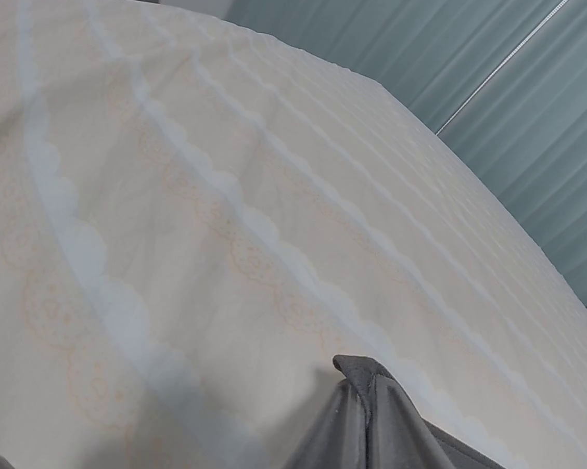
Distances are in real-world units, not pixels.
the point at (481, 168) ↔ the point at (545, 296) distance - 93.0 cm.
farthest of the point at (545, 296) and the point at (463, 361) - The point at (545, 296).
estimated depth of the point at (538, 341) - 22.4 cm.
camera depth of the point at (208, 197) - 14.0 cm.
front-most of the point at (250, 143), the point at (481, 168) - The point at (250, 143).
